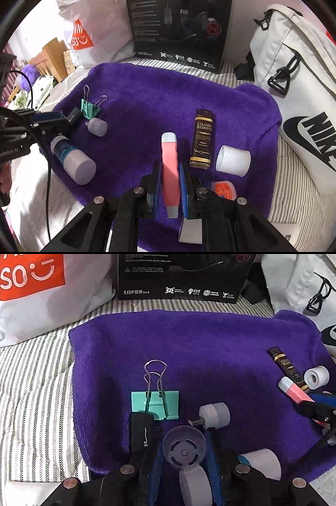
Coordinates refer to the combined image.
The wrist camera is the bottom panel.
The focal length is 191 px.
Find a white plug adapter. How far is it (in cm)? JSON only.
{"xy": [213, 416], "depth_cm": 15.7}
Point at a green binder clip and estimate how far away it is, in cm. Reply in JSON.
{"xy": [155, 402], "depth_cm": 16.1}
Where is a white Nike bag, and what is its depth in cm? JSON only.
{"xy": [335, 318], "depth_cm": 24.0}
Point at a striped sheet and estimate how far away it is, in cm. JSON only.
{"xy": [23, 392], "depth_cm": 15.8}
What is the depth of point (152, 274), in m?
0.24
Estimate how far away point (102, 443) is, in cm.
12.3
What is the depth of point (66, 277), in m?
0.15
